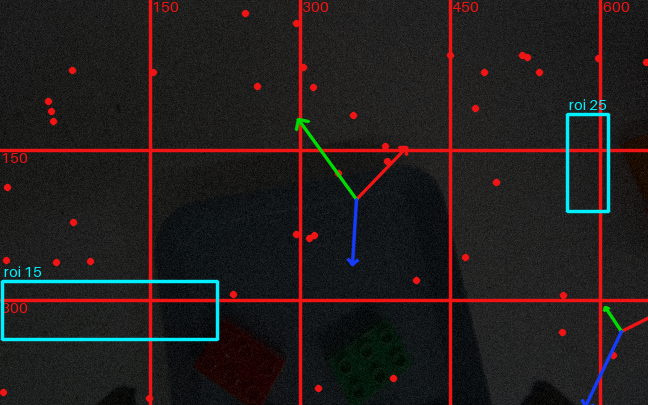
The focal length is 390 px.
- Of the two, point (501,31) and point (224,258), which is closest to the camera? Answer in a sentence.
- Point (224,258) is nearer.
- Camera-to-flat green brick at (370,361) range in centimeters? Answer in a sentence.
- It's 25.5 cm away.
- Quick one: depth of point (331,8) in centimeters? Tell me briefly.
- Depth: 31.6 cm.
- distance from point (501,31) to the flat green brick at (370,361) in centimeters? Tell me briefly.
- 27.9 cm or so.
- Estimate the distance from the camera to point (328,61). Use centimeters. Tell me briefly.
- Maybe 30.8 cm.
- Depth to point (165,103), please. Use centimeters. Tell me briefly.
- 28.8 cm from the camera.
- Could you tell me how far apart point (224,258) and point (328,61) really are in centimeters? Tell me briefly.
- Around 16.3 cm.
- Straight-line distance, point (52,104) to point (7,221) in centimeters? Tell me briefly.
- roughly 8.0 cm
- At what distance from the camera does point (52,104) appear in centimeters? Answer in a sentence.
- It's about 27.8 cm away.
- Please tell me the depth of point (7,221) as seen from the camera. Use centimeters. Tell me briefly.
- Close to 26.4 cm.
